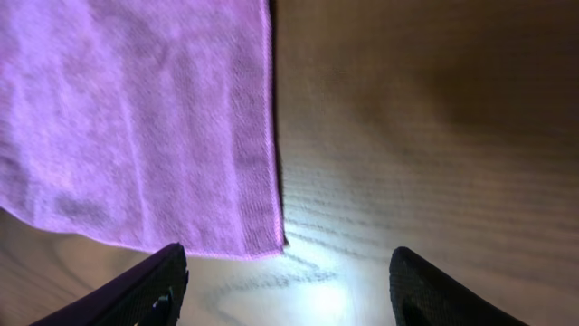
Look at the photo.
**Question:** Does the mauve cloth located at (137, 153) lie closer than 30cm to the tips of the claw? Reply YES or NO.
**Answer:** YES

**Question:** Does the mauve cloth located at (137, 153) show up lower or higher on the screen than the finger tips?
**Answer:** higher

